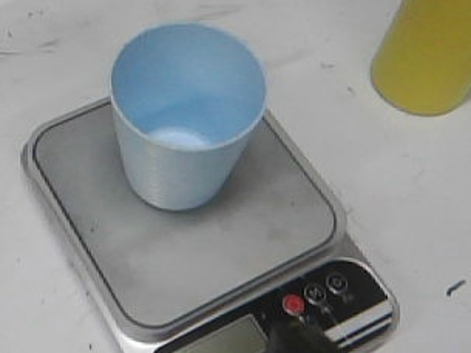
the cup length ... 3.8 in
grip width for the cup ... 2.7 in
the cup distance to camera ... 15.6 in
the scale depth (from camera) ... 15.6 in
